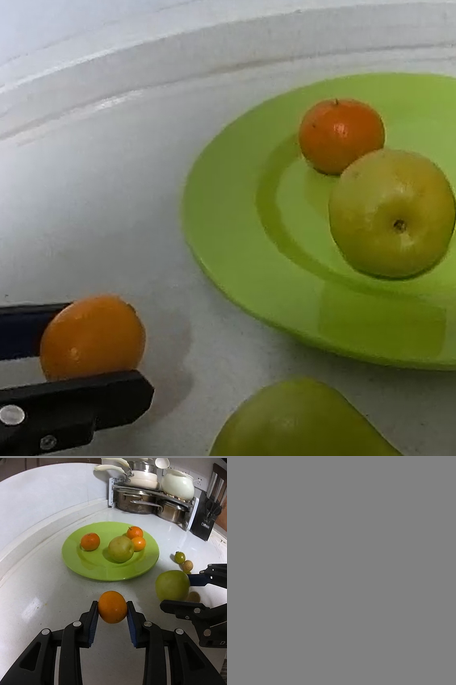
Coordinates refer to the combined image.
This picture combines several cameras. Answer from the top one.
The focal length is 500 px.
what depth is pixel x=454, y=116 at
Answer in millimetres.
272
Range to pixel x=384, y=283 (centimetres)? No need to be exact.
19
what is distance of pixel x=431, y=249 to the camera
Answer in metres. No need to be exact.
0.17
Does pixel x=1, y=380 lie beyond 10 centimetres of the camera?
Yes.
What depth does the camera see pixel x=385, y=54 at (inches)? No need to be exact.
15
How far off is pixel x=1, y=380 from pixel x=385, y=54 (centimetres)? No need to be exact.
36
